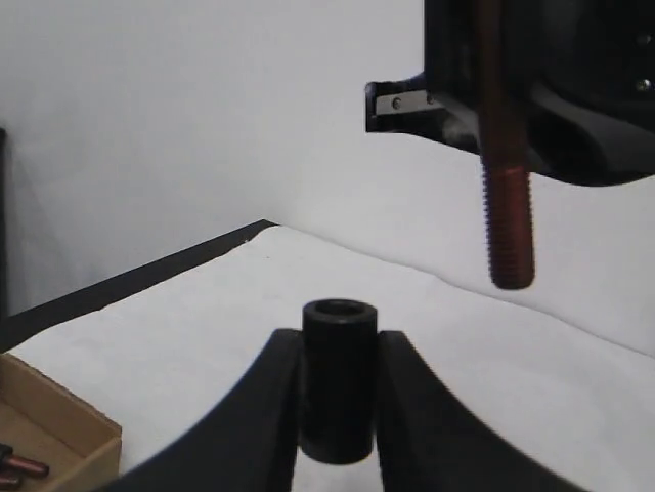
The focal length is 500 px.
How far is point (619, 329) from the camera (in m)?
0.670
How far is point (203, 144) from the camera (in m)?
0.910
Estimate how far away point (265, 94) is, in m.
0.814
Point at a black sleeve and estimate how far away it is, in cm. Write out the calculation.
Position in the image: (339, 400)
Edge pixels: (337, 464), (341, 298)
Span in pixels = sqrt((341 - 337)**2 + (464 - 298)**2) = 166 px
True span ~ 3.5 cm
Distance from the camera = focal length * true span / span in pixels = 500 * 3.5 / 166 = 10.5 cm
